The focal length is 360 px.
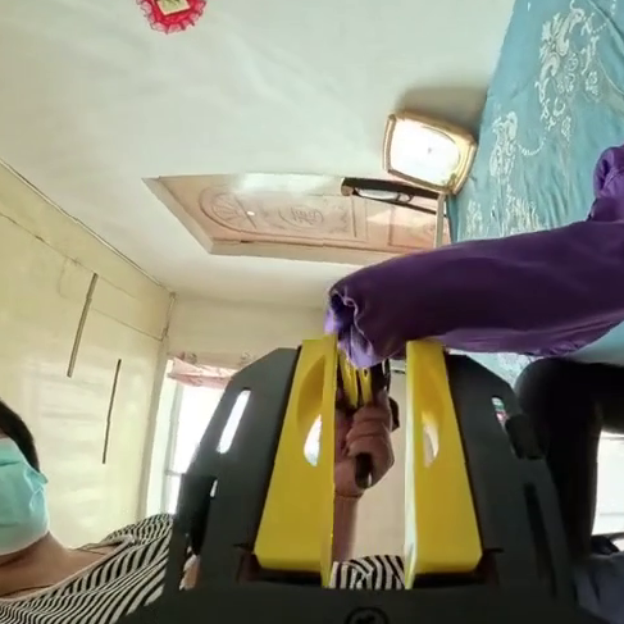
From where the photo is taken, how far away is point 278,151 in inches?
71.10

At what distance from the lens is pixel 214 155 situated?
1.905m

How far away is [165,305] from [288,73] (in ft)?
11.924

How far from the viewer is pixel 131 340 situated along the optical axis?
3.808 meters

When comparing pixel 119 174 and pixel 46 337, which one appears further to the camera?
pixel 46 337

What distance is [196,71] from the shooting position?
4.378 ft

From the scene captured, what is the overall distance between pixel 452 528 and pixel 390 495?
3946mm

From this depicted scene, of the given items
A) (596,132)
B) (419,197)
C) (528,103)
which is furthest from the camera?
(419,197)

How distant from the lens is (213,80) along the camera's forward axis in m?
1.383

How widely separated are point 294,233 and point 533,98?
2.289 meters

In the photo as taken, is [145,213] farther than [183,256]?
No

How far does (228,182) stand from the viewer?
2.304 metres

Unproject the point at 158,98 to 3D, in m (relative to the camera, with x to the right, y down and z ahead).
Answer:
(-0.756, -1.016, 1.498)

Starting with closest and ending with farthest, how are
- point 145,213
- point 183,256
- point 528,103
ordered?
point 528,103 → point 145,213 → point 183,256

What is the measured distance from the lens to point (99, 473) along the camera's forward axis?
10.801 ft

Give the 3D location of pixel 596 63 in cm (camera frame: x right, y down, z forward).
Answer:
(45.0, -44.1, 39.9)

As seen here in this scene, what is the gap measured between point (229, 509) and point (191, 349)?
4.476m

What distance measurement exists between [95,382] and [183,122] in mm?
2766

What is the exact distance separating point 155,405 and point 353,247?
3.118m

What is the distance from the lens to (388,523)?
3336mm

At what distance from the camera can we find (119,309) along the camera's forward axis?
3583mm

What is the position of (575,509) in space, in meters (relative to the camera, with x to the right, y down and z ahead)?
(0.387, 0.291, 0.384)

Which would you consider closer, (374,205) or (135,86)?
(135,86)
